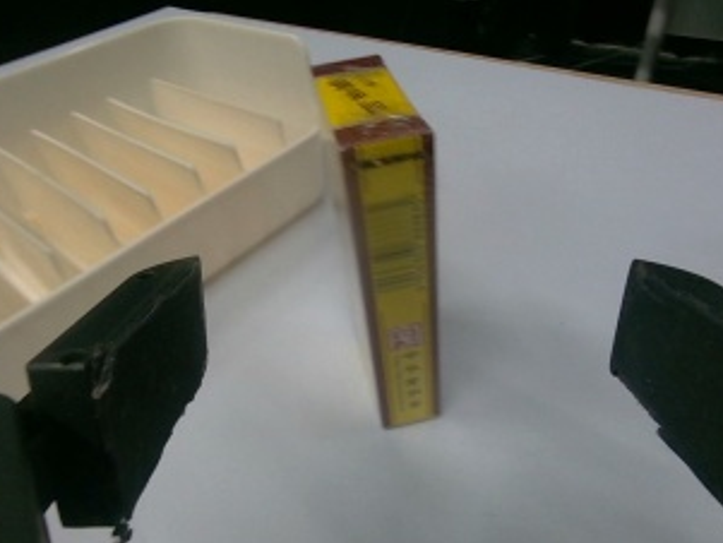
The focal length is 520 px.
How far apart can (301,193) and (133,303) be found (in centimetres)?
21.7

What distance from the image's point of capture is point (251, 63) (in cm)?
31.0

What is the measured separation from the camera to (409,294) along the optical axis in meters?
0.157

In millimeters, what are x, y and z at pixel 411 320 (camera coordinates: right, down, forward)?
(16, 15, 165)

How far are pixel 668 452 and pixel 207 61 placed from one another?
32.5 centimetres

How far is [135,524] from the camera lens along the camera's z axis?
0.606 ft

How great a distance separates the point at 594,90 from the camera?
0.403 m

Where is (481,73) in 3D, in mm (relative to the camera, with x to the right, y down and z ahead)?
(104, -172, 450)

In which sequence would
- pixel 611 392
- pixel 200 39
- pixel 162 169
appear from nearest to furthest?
1. pixel 611 392
2. pixel 162 169
3. pixel 200 39

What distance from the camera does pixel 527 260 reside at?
26.7 cm

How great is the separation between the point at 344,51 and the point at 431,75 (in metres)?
0.115

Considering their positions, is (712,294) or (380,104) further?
(380,104)

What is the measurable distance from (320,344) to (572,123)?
9.89 inches

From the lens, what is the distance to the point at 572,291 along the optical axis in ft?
0.813

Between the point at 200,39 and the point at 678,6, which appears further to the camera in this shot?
the point at 678,6

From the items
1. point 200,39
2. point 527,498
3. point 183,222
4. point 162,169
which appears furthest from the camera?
point 200,39

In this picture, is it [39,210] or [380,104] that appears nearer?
[380,104]

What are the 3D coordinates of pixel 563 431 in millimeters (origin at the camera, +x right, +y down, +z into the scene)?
(75, 60, 196)

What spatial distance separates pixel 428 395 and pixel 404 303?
0.161 feet

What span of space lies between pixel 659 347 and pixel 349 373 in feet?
0.501

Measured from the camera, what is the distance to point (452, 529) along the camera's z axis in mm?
174

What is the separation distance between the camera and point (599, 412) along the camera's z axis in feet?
0.659

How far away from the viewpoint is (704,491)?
0.578 ft
